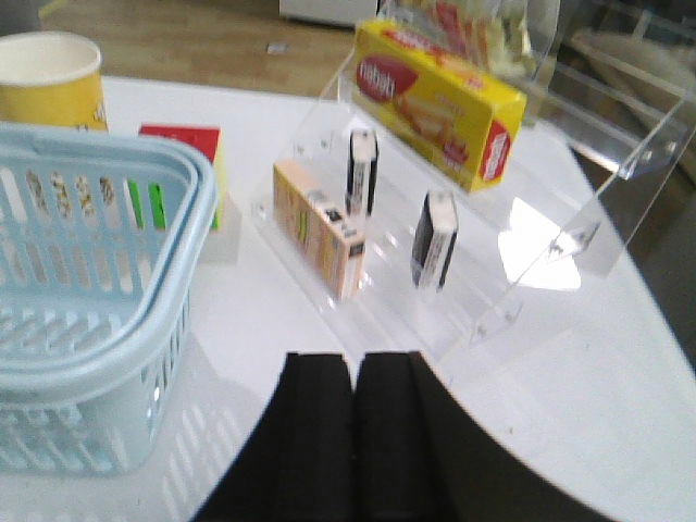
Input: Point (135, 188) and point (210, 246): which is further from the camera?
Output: point (210, 246)
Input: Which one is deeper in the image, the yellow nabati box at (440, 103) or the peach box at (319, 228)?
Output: peach box
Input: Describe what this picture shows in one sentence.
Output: A dark gripper points over a white tabletop holding a light blue plastic basket, a yellow and white container, and a clear tiered rack with several small boxes and a yellow Nabati box on it.
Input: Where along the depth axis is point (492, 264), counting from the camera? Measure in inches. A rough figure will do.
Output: 25
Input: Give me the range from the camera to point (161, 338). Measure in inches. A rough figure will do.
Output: 11
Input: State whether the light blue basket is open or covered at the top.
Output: The light blue basket is open at the top.
